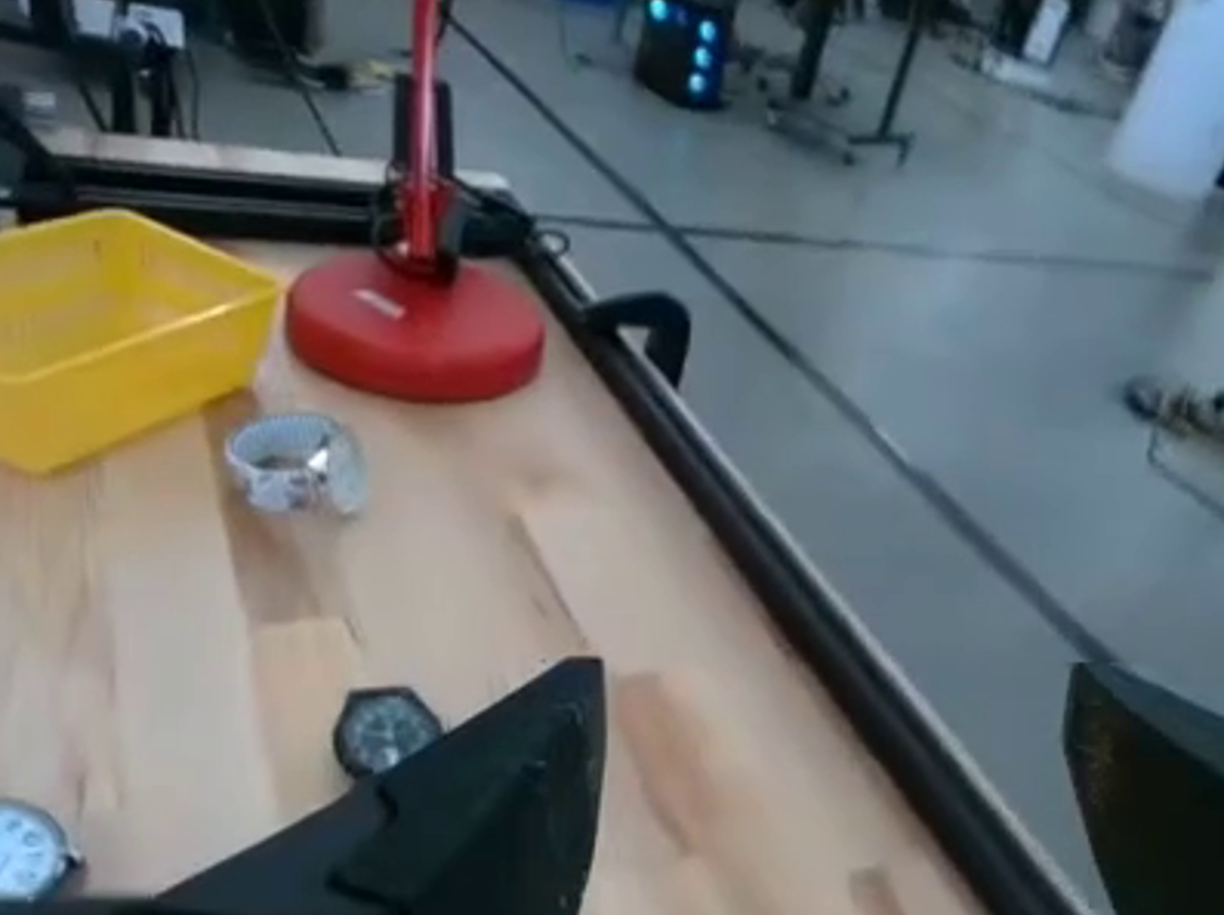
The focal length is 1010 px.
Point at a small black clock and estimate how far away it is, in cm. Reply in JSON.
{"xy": [390, 725], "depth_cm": 35.1}
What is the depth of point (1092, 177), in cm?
546.3
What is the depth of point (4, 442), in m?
0.42
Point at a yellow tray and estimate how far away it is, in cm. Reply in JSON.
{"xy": [47, 337], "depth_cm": 49.4}
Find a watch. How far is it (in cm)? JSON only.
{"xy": [294, 460], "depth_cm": 47.2}
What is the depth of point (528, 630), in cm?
43.3
